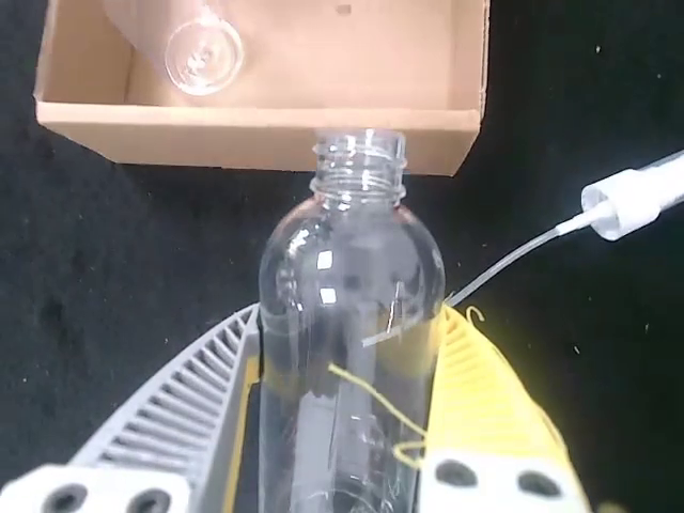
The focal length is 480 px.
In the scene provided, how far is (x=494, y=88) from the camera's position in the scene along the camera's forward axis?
0.713ft

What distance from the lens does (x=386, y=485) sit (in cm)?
10.5

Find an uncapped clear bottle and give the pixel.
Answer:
(354, 258)

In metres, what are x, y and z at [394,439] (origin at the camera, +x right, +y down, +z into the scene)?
(0.014, 0.041, 0.104)

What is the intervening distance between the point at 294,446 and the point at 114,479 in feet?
0.14

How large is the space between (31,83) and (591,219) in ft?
0.90

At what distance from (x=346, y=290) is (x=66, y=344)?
0.18 meters

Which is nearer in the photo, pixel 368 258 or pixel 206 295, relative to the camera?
pixel 368 258

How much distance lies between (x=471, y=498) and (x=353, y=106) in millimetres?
183

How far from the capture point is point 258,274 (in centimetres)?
21.8

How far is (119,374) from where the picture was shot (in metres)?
0.22

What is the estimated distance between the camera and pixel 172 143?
19.6 cm

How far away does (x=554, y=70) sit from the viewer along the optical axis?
21.5cm

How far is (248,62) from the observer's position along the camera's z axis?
234mm

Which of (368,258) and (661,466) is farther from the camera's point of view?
(661,466)

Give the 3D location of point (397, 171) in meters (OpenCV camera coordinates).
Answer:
(0.015, -0.018, 0.109)

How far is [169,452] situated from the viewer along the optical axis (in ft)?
0.27
